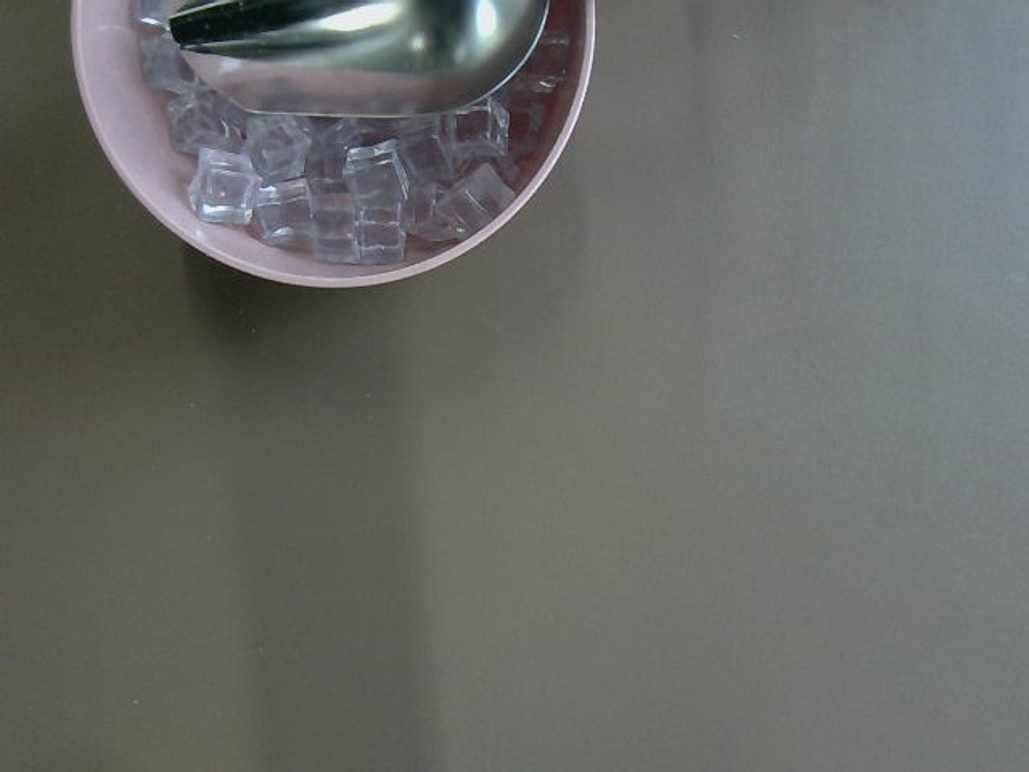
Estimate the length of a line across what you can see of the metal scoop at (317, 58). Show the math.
Actual size ≈ 13.7 cm
Opposite edges: (187, 58), (524, 58)
Apparent size = 524 − 187 = 337 px
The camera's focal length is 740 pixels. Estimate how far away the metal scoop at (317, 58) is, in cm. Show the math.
Distance = focal length × actual size / apparent size = 740 × 13.7 / 337 = 30.1 cm
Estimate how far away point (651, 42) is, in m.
0.38
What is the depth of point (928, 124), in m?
0.38
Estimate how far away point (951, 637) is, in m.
0.39
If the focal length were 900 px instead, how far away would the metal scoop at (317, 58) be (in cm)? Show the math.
Distance = focal length × actual size / apparent size = 900 × 13.7 / 337 = 36.6 cm
